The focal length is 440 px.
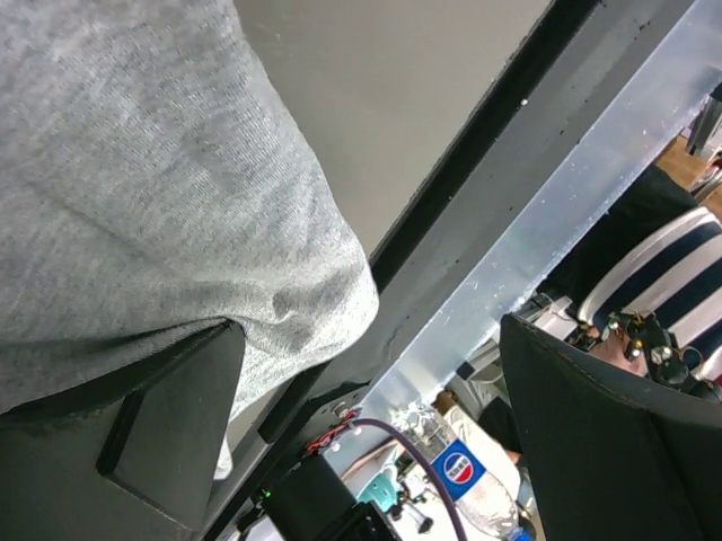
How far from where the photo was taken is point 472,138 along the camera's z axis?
0.23 meters

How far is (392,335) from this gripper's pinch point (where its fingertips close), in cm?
18.3

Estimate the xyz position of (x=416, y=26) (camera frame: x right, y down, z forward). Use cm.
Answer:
(1.5, -7.2, 12.8)

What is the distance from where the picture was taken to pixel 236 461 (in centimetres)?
32.3

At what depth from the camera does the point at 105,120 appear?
0.08 metres

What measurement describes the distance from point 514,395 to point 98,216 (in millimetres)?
119

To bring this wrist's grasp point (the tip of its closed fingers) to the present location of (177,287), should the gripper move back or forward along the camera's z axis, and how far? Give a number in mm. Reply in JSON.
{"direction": "back", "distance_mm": 27}

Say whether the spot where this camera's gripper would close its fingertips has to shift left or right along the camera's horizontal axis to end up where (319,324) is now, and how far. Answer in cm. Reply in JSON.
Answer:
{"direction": "left", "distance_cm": 1.9}

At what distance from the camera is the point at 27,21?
0.06 m

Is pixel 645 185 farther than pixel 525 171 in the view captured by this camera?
Yes

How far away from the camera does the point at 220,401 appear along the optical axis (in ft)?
0.42

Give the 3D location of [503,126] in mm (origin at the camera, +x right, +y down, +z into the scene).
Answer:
(68, -72, 219)

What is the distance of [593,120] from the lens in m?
0.29

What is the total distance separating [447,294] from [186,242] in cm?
26.5

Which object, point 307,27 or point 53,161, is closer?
point 53,161

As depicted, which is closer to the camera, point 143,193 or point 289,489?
point 143,193

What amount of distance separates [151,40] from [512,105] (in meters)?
0.18

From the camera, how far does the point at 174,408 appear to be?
0.323ft

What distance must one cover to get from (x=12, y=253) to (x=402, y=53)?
11.1 cm

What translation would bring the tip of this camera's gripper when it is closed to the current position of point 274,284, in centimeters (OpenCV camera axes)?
(-3.3, -1.5, 0.2)

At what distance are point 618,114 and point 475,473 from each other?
1.826 ft

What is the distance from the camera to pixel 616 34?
0.23 m

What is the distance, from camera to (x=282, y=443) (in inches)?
13.04

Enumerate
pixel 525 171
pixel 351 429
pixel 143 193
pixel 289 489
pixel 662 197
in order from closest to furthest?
1. pixel 143 193
2. pixel 525 171
3. pixel 289 489
4. pixel 351 429
5. pixel 662 197

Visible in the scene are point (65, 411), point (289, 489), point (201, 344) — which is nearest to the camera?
point (65, 411)

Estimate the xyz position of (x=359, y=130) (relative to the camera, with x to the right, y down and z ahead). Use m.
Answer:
(-0.002, -0.046, 0.143)

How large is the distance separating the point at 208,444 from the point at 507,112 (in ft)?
0.64
